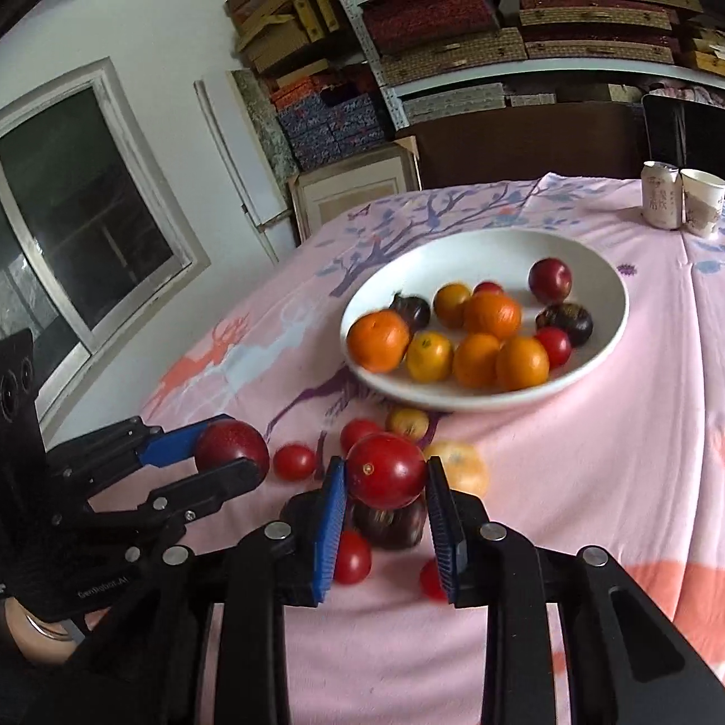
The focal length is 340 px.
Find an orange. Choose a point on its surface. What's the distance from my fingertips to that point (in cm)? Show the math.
Where the fingertips would meet: at (389, 475), depth ≈ 12.9 cm
Orange: at (379, 336), depth ≈ 24.7 cm
Forward = object depth - fingertip depth = 24.7 - 12.9 = 11.8 cm
Right of the fingertips ≈ -0.7 cm
Down from the fingertips ≈ -6.9 cm
Total distance = sqrt(forward^2 + right^2 + down^2) = sqrt(11.8^2 + (-0.7)^2 + (-6.9)^2) = 13.7 cm
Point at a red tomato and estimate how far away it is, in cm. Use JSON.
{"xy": [385, 467], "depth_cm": 11.9}
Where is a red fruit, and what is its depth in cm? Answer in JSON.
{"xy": [224, 441], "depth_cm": 15.5}
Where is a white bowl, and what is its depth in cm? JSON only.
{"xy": [500, 255], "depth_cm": 35.2}
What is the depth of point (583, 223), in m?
0.39
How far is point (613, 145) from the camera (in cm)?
74.9
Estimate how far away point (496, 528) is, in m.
0.08
